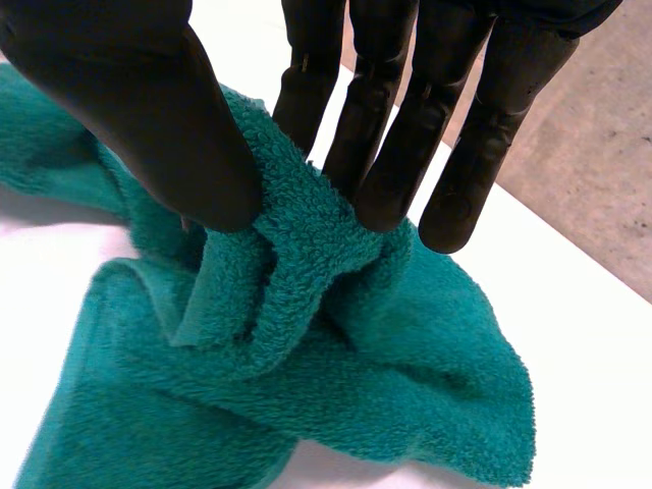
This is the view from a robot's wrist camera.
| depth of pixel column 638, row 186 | 55.3 centimetres |
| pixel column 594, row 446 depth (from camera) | 26.8 centimetres |
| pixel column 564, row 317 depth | 39.8 centimetres |
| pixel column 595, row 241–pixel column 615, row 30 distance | 29.5 centimetres |
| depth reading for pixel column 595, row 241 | 59.7 centimetres |
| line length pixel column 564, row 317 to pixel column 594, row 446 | 15.5 centimetres |
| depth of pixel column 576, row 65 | 58.1 centimetres |
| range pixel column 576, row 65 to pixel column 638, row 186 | 19.6 centimetres |
